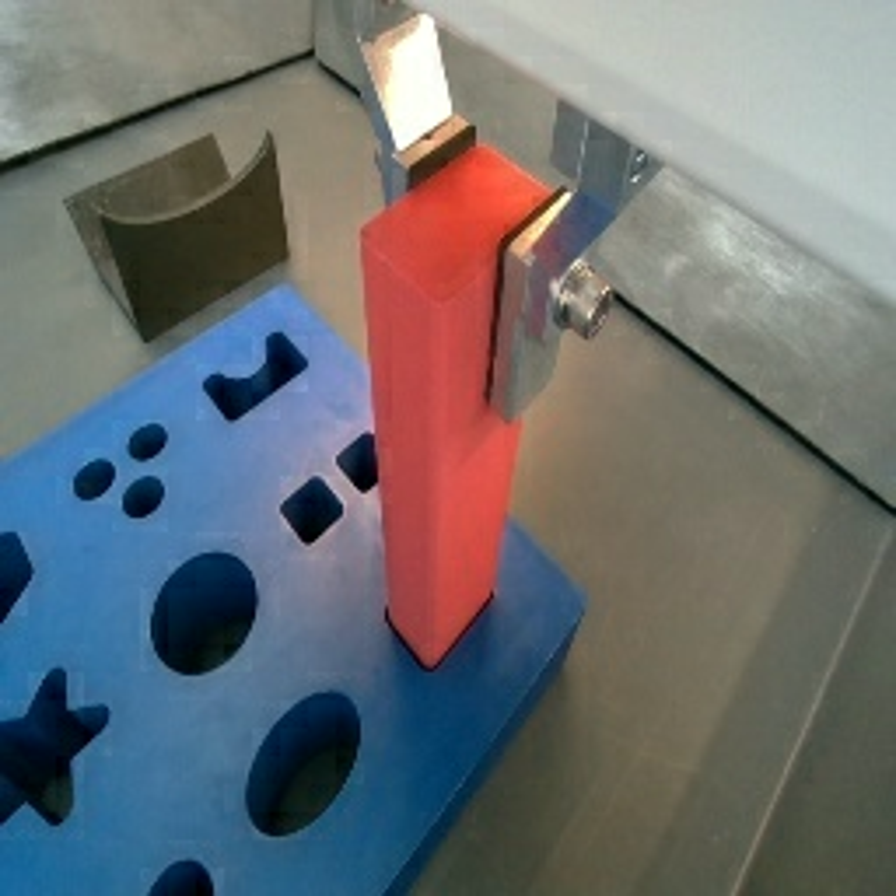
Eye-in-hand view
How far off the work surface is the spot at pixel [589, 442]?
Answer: Its height is 0.000 meters.
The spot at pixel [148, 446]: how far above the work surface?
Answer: Its height is 0.041 meters.
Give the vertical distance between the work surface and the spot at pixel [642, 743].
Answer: It's 0.000 meters up.
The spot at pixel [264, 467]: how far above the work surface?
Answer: It's 0.051 meters up.
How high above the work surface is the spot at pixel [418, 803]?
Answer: It's 0.050 meters up.
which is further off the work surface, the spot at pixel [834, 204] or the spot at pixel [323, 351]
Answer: The spot at pixel [834, 204] is higher.
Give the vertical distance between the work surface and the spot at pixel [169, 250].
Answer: Its height is 0.043 meters.
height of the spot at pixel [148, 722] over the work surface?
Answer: Its height is 0.051 meters.
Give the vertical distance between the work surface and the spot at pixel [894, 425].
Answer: It's 0.026 meters up.
